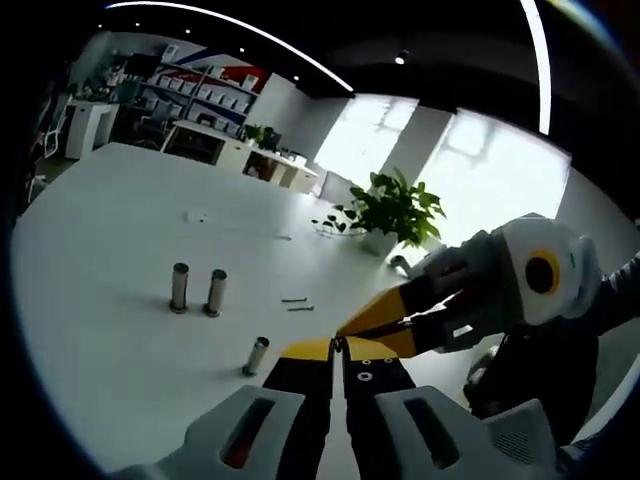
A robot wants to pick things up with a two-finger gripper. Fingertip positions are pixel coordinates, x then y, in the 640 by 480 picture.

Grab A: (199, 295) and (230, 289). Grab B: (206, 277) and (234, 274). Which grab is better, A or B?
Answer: A

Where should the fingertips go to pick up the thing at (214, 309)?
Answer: [[200, 288], [231, 297]]

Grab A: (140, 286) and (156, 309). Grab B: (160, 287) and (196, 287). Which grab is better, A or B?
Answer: B

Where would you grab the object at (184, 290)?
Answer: [[163, 285], [194, 290]]

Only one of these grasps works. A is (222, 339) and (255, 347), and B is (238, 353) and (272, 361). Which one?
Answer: B

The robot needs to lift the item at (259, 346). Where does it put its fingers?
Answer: [[237, 360], [273, 354]]

